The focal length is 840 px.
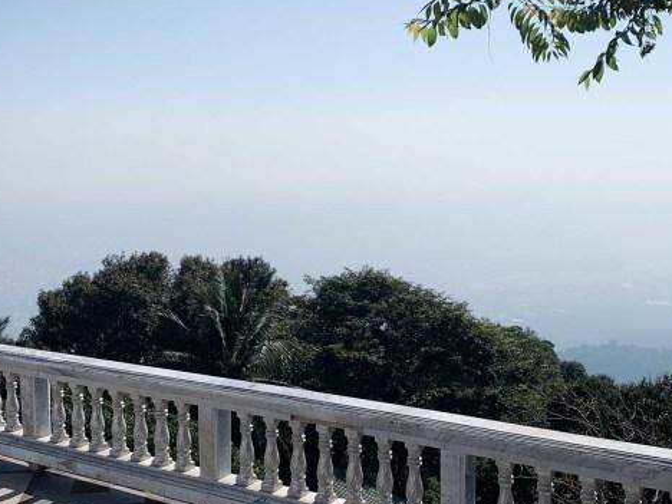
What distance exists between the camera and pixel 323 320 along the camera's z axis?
31743mm

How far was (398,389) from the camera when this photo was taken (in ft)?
97.5

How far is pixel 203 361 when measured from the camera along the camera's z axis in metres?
29.0

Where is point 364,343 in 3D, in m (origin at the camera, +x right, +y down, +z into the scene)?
(1.02, 3.32, 30.11)

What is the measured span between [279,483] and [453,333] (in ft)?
87.5

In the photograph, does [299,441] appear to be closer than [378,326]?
Yes

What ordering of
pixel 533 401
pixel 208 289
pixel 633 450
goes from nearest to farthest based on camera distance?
pixel 633 450, pixel 533 401, pixel 208 289

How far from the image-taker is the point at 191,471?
502 centimetres

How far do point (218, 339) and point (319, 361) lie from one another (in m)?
3.73

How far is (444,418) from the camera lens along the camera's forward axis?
4.01 meters

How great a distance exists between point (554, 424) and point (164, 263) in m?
24.6

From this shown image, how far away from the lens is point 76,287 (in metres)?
34.8

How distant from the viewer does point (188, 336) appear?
31.2 m

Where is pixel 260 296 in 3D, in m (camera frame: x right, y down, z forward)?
(-2.73, 1.64, 30.71)

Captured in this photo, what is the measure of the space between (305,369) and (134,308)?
9.03 metres

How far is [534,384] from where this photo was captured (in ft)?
91.7

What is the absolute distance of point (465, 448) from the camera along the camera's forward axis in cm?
390

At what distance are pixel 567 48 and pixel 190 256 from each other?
33508 mm

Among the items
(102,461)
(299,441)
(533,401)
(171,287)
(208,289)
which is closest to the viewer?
(299,441)

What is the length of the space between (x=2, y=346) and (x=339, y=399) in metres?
2.95

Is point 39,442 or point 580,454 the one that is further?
point 39,442

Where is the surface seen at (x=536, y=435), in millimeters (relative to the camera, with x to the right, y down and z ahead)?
(904, 831, 3715)
